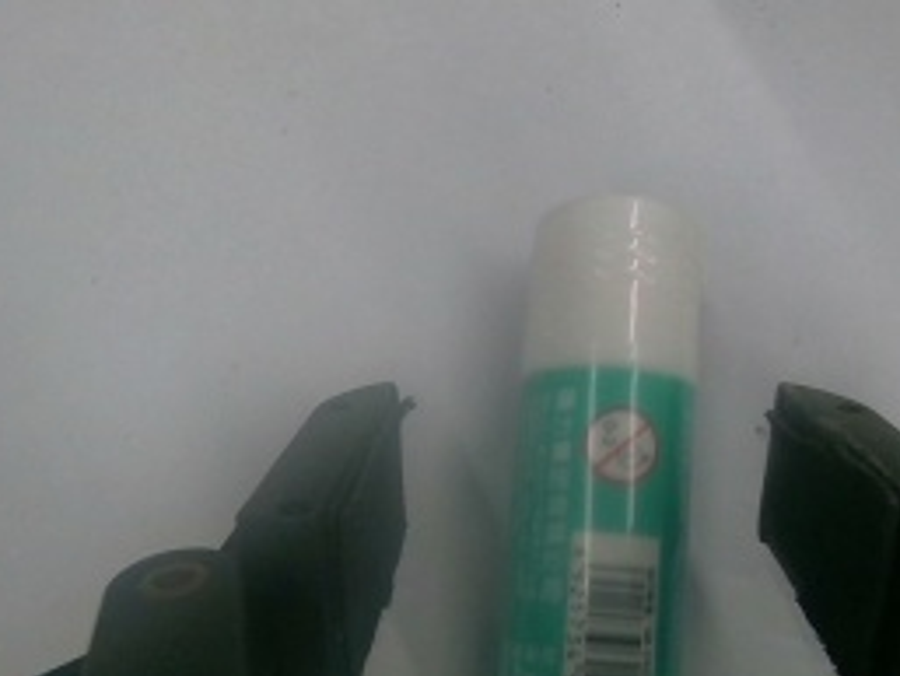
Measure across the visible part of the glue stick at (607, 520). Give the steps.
Actual size ≈ 2.3 cm
Edge pixels: (513, 516), (684, 524)
Size in the image = √((684 − 513)² + (524 − 516)²) = 171 px
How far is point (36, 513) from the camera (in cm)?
11.1
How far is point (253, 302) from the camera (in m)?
0.12
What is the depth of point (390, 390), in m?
0.10
